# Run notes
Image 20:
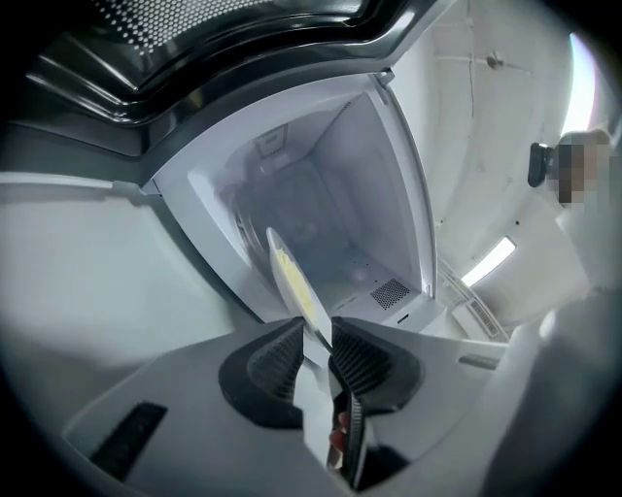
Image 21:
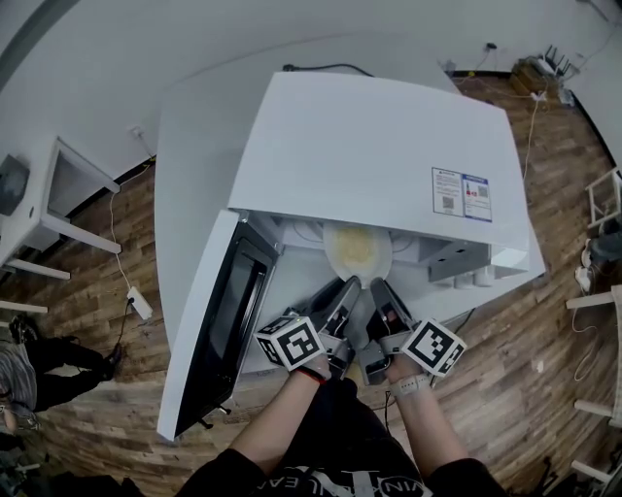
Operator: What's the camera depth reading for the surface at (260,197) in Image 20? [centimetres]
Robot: 34.4
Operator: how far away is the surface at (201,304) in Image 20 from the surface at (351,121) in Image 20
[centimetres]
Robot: 24.3
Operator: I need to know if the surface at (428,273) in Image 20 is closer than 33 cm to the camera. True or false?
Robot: true
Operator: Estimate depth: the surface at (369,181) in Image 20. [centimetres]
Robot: 19.2
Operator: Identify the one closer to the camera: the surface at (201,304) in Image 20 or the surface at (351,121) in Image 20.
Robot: surface at (201,304) in Image 20
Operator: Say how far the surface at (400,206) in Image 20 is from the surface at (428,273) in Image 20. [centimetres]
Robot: 11.8
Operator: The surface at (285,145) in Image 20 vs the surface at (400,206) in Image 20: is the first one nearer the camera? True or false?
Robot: false
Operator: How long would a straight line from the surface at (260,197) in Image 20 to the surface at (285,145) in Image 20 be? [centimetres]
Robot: 14.2
